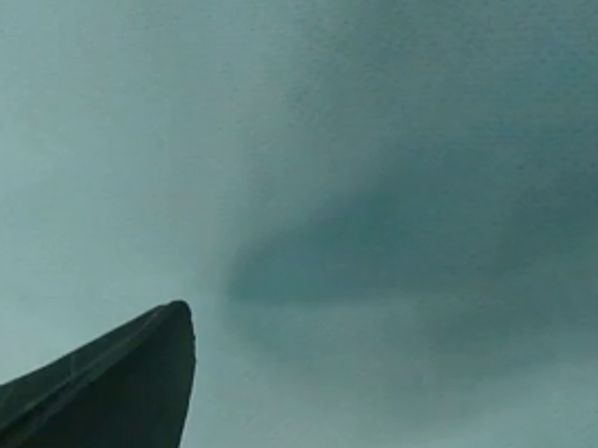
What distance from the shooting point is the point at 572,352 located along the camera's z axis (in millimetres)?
155

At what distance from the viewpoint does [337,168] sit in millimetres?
150

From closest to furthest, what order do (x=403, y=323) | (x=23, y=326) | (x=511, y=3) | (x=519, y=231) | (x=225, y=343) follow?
(x=511, y=3)
(x=519, y=231)
(x=403, y=323)
(x=225, y=343)
(x=23, y=326)

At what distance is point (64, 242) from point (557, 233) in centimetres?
10.0

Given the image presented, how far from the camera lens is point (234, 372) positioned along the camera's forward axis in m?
0.192

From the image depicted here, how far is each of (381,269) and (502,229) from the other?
0.025m

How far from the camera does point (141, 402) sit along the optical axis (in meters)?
0.129

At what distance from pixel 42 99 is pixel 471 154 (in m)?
0.078

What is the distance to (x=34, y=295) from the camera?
199 millimetres

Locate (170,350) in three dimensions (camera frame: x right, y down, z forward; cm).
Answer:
(-2.0, 2.0, 14.2)

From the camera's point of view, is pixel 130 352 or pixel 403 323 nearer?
pixel 130 352

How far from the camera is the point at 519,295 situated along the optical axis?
15.2 centimetres

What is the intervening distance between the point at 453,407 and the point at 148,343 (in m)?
0.071

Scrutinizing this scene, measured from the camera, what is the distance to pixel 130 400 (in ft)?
0.410

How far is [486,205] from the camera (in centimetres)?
14.3

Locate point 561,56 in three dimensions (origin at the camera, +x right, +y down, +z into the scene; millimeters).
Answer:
(38, -25, 123)

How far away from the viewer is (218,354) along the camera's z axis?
0.190 meters

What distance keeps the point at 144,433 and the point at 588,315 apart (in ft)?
0.253

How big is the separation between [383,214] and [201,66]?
0.129 feet

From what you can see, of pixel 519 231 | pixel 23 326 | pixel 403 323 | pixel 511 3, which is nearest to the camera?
pixel 511 3

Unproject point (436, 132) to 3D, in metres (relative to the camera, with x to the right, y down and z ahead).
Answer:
(0.022, -0.015, 0.138)

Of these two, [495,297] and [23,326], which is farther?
[23,326]
